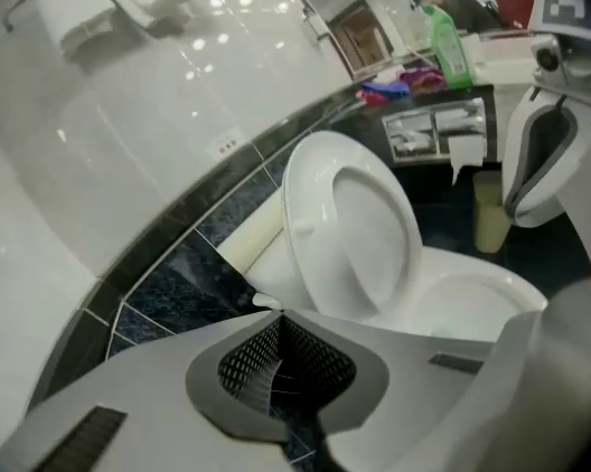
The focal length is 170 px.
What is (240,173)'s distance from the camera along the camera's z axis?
374 millimetres

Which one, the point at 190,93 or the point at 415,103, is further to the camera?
the point at 415,103

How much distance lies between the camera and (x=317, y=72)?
1.602ft

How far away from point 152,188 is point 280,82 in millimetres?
468

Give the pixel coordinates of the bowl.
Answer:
(472,303)

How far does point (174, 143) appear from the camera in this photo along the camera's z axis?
26.7 cm

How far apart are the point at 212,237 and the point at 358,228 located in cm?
31.6

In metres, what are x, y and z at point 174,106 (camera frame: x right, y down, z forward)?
(-0.250, -0.270, 0.245)

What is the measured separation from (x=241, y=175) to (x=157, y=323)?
40.9cm

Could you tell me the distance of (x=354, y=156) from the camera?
0.908 feet

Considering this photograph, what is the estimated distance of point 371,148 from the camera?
0.554 meters

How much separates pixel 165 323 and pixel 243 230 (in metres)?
0.296

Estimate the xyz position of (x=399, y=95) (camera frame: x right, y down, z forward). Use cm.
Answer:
(32.5, -42.2, 38.0)

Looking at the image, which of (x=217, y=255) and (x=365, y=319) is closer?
(x=365, y=319)

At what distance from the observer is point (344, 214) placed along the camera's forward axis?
0.967ft

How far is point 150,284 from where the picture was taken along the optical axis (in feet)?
0.922

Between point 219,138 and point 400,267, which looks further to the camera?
point 400,267

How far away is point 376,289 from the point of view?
0.354 metres
